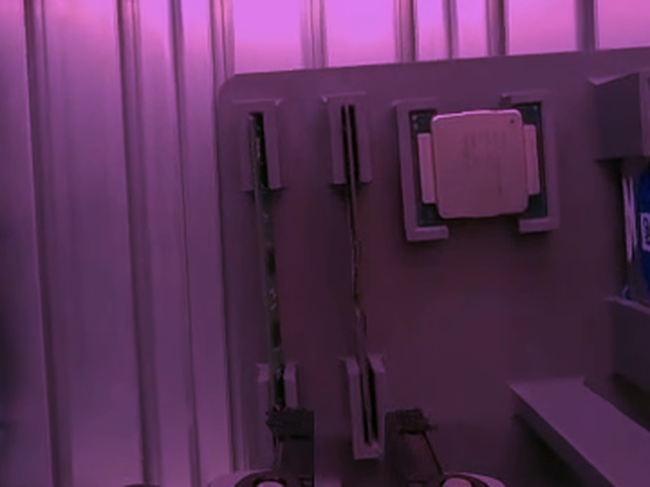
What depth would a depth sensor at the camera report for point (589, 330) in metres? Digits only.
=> 0.312
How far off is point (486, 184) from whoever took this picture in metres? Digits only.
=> 0.291
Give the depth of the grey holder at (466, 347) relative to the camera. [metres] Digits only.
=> 0.310
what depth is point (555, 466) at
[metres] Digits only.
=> 0.316
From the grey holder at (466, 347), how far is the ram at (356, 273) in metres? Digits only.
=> 0.061
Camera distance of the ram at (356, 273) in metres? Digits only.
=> 0.292
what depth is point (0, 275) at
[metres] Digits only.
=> 0.306
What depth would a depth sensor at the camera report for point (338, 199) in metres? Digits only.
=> 0.302
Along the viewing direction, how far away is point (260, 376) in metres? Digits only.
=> 0.294
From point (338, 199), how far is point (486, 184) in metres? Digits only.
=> 0.062
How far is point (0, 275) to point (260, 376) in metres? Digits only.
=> 0.121
